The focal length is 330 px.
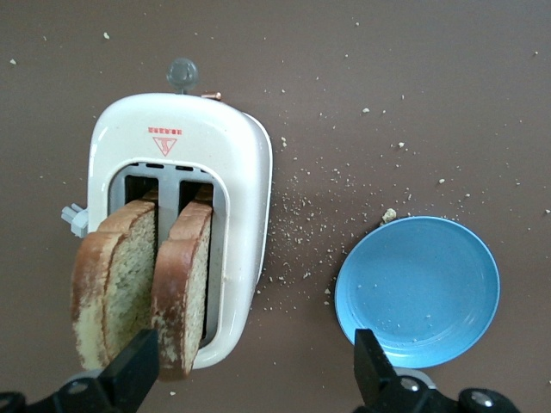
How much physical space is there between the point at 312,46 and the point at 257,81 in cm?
7.2

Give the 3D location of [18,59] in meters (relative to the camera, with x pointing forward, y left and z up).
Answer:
(0.379, 0.297, 0.172)

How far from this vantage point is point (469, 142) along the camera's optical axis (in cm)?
38.9

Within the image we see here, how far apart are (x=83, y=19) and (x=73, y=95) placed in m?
0.084

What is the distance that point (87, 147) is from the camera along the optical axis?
1.301 feet

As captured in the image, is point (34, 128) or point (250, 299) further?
point (34, 128)

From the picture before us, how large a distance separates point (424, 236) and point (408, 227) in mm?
24

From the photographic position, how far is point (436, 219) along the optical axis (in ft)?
1.252

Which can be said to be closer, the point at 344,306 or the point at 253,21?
the point at 253,21

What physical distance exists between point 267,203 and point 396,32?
0.783 feet

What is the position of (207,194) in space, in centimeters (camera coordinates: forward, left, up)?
(26.8, 5.7, 1.3)

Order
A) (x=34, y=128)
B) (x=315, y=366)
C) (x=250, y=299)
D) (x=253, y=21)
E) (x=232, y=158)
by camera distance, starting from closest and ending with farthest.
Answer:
(x=232, y=158)
(x=250, y=299)
(x=253, y=21)
(x=34, y=128)
(x=315, y=366)

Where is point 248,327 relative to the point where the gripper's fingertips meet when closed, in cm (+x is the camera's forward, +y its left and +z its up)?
(27.8, 2.9, -9.3)

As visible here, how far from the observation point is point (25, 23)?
0.372 meters

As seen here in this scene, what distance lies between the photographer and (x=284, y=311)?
43.6 cm

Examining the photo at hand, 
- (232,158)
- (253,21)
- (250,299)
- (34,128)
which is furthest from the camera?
(34,128)

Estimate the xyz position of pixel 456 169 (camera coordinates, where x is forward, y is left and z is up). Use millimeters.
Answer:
(395, -213, 48)

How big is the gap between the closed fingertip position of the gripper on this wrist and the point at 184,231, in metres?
0.081

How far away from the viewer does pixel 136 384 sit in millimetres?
128

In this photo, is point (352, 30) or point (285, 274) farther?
point (285, 274)

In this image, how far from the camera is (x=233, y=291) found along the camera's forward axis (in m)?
0.259

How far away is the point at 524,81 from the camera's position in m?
0.374

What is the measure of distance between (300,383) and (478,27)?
48.8 cm

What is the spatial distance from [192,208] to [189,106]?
72 mm

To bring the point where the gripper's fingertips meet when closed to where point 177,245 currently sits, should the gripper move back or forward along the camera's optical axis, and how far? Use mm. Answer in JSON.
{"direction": "forward", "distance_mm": 29}

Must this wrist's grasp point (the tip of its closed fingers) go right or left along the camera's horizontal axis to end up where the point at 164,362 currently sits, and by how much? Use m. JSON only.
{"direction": "left", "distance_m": 0.057}

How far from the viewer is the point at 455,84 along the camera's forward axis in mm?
377
